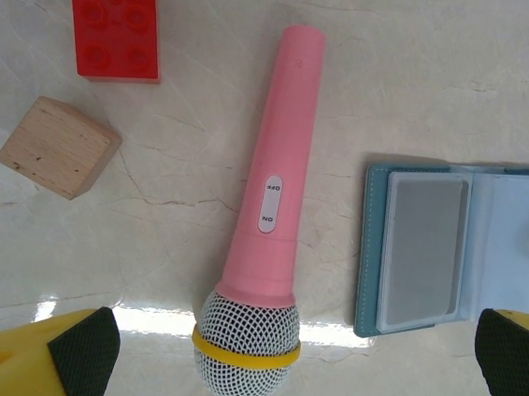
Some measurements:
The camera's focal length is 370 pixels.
Question: Assuming x increases rightward, does the wooden block @ (59, 148) have a larger x-coordinate than the image's centre pixel? Return JSON.
Answer: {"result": "no"}

Question: To widen the gap between the wooden block @ (59, 148) and the pink toy microphone @ (246, 333) by moving only the pink toy microphone @ (246, 333), should it be shoved right or left in the image? Return JSON.
Answer: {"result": "right"}

Question: If someone viewed this photo upside down, would the pink toy microphone @ (246, 333) look higher than the wooden block @ (59, 148) to them? Return JSON.
Answer: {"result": "yes"}

